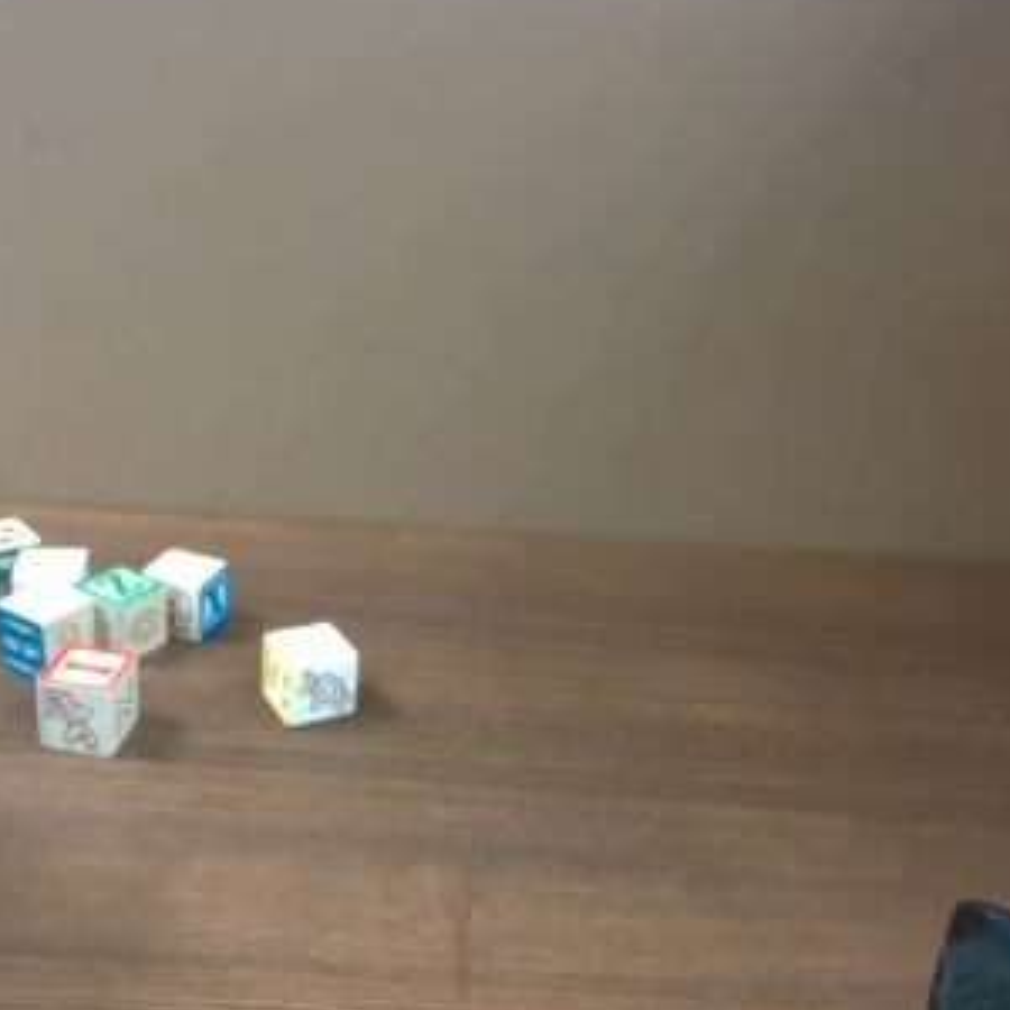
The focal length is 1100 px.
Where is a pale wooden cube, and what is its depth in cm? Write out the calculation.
Location: (308, 658)
Endpoints: (311, 627), (311, 722)
Size in the image = 722 − 627 = 95 px
Real size ≈ 3.8 cm
Depth = focal length × real size / size in the image = 1100 × 3.8 / 95 = 44.0 cm
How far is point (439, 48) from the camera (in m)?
0.542
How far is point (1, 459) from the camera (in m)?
0.623
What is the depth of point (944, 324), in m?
0.614
